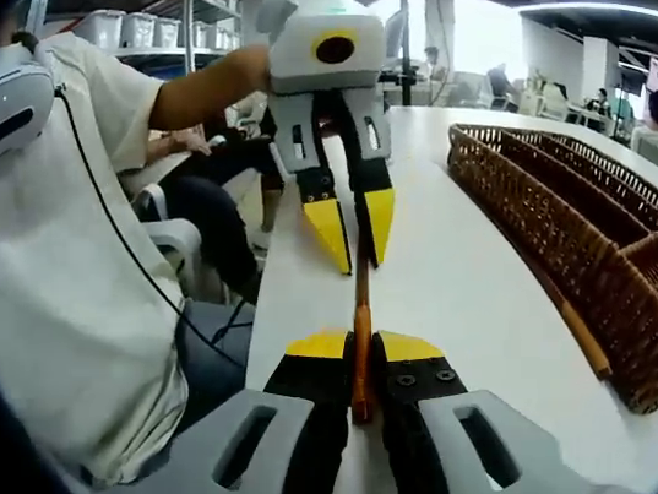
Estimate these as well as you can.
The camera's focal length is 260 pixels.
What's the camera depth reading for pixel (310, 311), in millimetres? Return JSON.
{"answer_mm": 144}
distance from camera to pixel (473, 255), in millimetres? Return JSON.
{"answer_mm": 163}
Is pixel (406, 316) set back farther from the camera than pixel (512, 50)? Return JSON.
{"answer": false}
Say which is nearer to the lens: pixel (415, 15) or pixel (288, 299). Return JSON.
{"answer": "pixel (288, 299)"}
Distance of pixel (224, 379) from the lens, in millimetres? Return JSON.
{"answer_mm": 319}
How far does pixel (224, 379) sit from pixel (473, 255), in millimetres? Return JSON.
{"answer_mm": 350}
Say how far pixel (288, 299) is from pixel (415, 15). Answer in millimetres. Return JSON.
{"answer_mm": 4480}
